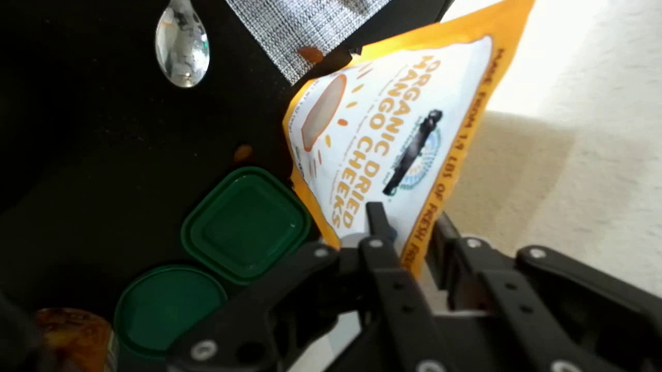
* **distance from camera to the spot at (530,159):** 8.4 in.
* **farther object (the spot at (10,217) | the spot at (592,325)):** The spot at (10,217).
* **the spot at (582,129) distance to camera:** 7.7 in.
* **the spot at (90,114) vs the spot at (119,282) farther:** The spot at (119,282).
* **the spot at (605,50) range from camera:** 7.9 in.
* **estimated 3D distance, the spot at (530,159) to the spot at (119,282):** 11.9 in.
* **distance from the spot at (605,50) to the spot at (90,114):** 12.1 in.
